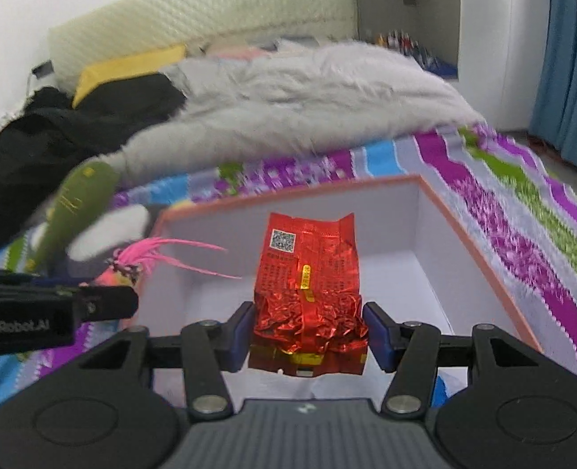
(1) Give me the range from the camera to pixel [366, 272].
Solution: 41.6 centimetres, roughly.
(2) Give me the range from the camera to pixel [557, 148].
Solution: 160.2 centimetres, roughly.
(3) Give me the range from the camera to pixel [152, 94].
Solution: 84.9 centimetres, roughly.
(4) Give me the range from the camera to pixel [204, 294].
Solution: 42.5 centimetres, roughly.
(5) Give me the range from the camera to pixel [460, 174].
Solution: 55.6 centimetres, roughly.
(6) Give me the range from the camera to pixel [498, 66].
Solution: 147.0 centimetres, roughly.
(7) What's the distance to pixel [576, 219] from the camera position?
Solution: About 42.8 centimetres.
